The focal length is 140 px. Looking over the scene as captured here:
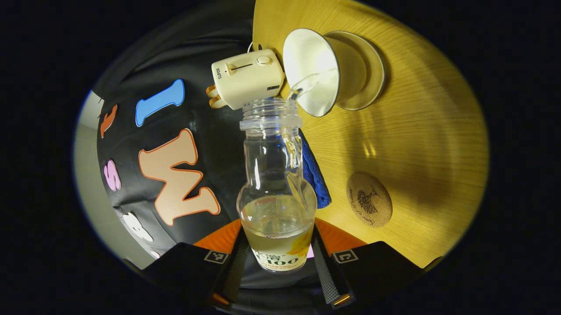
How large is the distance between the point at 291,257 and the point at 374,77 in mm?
189

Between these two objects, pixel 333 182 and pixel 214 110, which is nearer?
pixel 333 182

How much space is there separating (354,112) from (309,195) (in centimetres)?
13.4

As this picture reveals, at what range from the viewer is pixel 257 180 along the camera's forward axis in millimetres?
84

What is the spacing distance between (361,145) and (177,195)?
0.579 meters

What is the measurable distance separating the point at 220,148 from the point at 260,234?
420 mm

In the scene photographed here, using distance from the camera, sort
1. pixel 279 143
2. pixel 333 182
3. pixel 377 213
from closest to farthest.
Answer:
1. pixel 279 143
2. pixel 377 213
3. pixel 333 182

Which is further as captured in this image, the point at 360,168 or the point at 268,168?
the point at 360,168

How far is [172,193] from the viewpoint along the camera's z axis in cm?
40.6

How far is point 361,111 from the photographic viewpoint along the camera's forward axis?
135mm

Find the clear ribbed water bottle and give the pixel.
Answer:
[275,183]

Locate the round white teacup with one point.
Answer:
(311, 69)

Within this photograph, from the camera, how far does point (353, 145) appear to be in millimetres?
177

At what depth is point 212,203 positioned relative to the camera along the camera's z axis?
44.8 centimetres

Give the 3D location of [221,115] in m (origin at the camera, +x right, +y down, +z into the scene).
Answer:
(-0.203, -0.177, 0.433)

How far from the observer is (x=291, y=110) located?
78 mm

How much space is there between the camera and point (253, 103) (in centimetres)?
7.4

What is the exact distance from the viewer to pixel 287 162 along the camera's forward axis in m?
0.082

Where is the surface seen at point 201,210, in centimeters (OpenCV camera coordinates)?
(-29.4, 21.2, 44.0)
